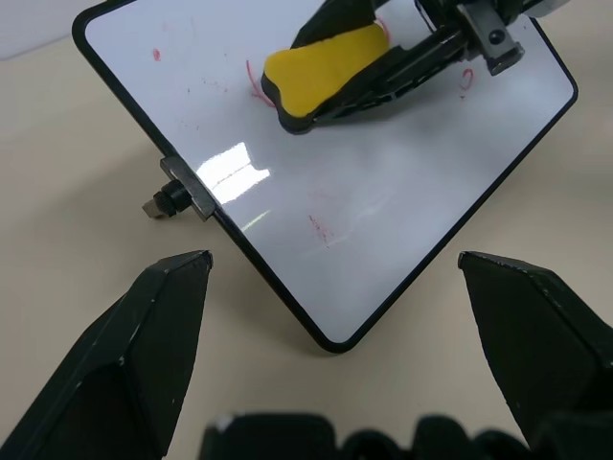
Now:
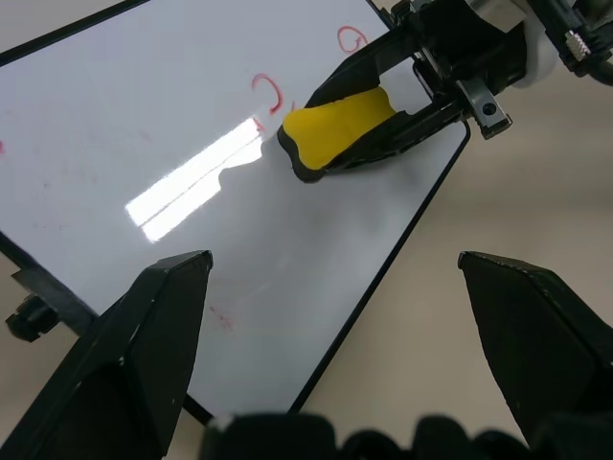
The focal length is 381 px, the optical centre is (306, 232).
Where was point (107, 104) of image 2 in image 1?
[223, 41]
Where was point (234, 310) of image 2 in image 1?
[315, 237]
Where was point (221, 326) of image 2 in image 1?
[303, 250]
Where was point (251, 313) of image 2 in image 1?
[330, 243]
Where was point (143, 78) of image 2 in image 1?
[254, 19]
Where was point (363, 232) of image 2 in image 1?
[442, 186]
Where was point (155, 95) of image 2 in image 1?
[263, 36]
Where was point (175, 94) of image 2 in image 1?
[280, 36]
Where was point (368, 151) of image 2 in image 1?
moved
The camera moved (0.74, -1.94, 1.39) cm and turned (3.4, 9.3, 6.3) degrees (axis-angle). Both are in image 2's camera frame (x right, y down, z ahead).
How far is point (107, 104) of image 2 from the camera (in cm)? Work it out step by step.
Match in image 1: (223, 41)
Lens distortion: small
With the camera's turn undone = (223, 41) rotated by (-3.4, -9.3, -6.3) degrees = (138, 73)
Disparity in x = 138 - 107 = 31 px
Pixels from centre = 138 - 306 = -168 px
Depth = (focal length · move right - pixels from centre · move ahead) / disparity = (381 · 0.74 - (-168) · 1.39) / 31 = (281.94 - (-233.52)) / 31 = 515.46 / 31 = 16.6 cm
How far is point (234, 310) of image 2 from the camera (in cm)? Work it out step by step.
Match in image 1: (315, 237)
Lens distortion: small
With the camera's turn undone = (315, 237) rotated by (-3.4, -9.3, -6.3) degrees = (255, 262)
Disparity in y = 262 - 310 = -48 px
Pixels from centre = 262 - 232 = 30 px
Depth = (focal length · move down - pixels from centre · move ahead) / disparity = (381 · (-1.94) - 30 · 1.39) / (-48) = (-739.14 - 41.7) / (-48) = -780.84 / (-48) = 16.3 cm
